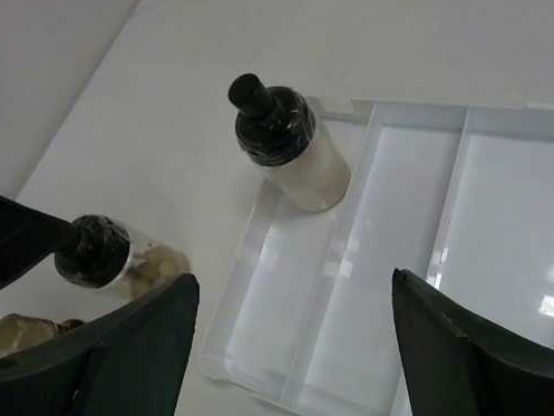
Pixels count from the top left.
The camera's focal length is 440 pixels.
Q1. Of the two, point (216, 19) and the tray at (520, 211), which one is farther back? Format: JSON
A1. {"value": "point (216, 19)"}

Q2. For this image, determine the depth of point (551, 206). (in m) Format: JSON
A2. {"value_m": 0.317}

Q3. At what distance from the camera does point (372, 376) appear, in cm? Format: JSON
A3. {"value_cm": 32.4}

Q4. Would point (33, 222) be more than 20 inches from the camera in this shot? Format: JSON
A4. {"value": false}

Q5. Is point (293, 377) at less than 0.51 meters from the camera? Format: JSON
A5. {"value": true}

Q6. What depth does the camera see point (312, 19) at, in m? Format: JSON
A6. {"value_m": 0.507}

